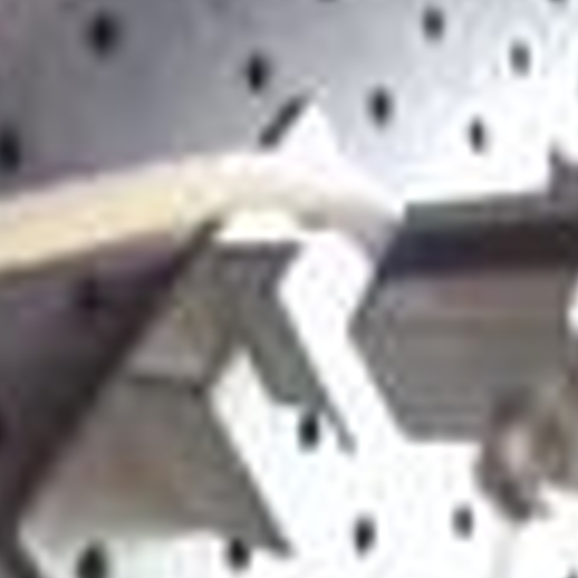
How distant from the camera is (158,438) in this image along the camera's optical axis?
0.17 metres

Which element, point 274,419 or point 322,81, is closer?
point 274,419

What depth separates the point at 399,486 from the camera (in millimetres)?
226

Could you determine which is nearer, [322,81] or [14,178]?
[14,178]

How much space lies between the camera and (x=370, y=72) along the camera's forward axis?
0.22 meters

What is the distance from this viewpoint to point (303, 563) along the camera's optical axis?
207mm

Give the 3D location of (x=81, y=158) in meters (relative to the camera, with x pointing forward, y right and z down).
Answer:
(0.170, -0.035, -0.017)

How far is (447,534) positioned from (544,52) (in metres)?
0.10

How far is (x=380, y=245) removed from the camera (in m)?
0.15

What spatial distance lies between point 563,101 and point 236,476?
15.0cm

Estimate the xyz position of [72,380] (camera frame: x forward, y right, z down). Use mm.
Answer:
(169, -37, 12)

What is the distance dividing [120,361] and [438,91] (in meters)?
0.10

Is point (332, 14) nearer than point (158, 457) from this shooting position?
No

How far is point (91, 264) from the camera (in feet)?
0.56

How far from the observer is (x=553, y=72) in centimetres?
26.7

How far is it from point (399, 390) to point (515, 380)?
26 millimetres

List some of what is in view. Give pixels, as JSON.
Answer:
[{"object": "cable", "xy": [43, 216]}]

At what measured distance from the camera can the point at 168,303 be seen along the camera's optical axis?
0.585 ft
